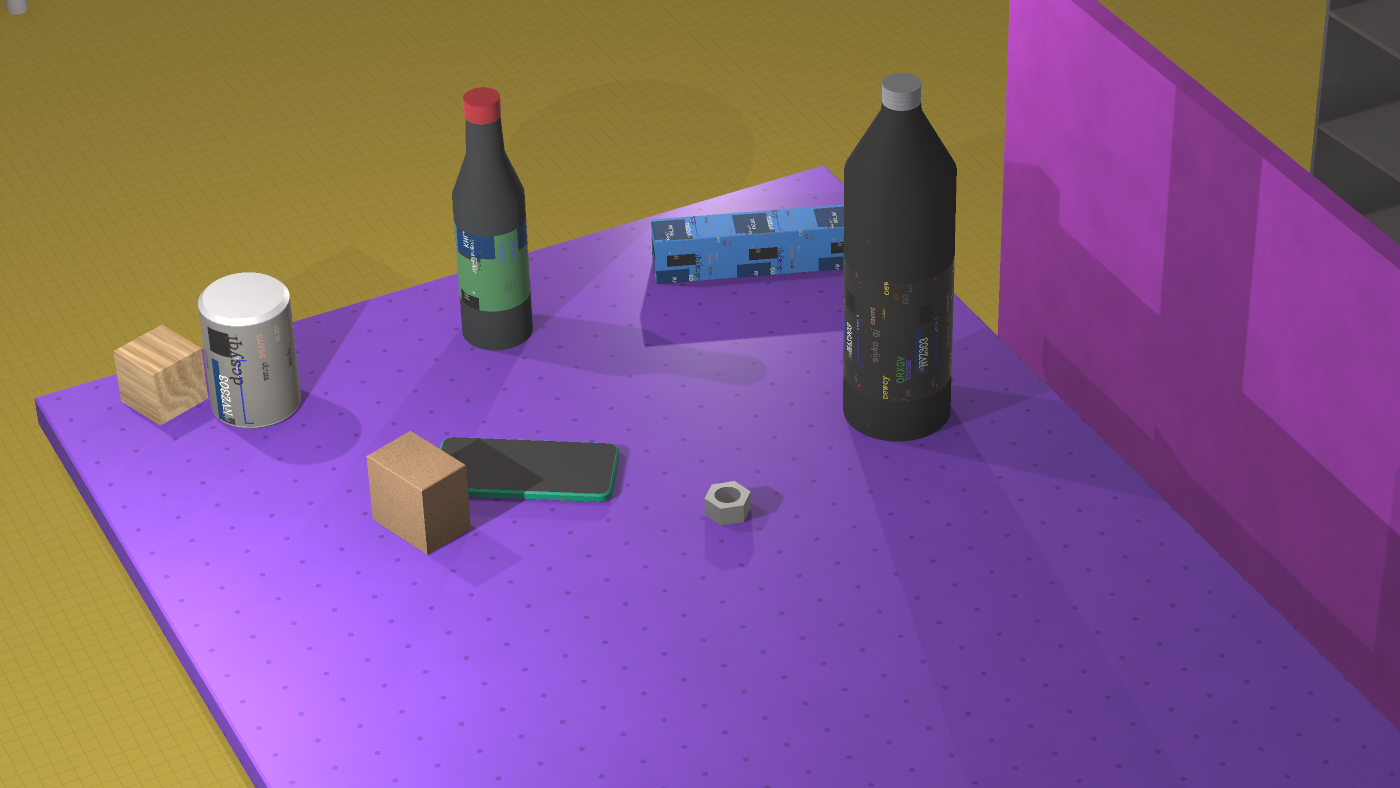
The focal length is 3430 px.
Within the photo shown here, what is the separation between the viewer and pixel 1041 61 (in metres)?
3.108

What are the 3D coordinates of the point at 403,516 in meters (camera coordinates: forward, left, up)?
(2.671, 0.231, -0.095)

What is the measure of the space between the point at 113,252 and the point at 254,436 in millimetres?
1385

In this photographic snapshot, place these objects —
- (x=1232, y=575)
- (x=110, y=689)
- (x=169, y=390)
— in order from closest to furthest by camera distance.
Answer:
(x=1232, y=575) < (x=169, y=390) < (x=110, y=689)

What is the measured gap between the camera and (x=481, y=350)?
289.2 centimetres

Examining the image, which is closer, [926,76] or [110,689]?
[110,689]

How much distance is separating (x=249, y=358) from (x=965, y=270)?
1465 millimetres

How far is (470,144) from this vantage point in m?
2.794

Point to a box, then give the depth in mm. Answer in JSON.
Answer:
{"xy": [419, 492], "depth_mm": 2637}

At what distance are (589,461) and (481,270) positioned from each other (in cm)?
20.5

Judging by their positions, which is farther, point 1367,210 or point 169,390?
point 1367,210

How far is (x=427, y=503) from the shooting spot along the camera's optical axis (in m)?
2.644

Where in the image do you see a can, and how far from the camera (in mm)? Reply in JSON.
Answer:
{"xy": [249, 350], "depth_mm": 2759}

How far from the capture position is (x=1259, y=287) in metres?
2.875

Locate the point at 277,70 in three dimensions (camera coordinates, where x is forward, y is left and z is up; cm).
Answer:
(446.5, 55.0, 42.1)

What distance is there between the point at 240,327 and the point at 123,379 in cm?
14.0

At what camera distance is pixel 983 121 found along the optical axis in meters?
4.326

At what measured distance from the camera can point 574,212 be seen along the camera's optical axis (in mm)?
4177

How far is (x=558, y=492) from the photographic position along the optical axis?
2719mm
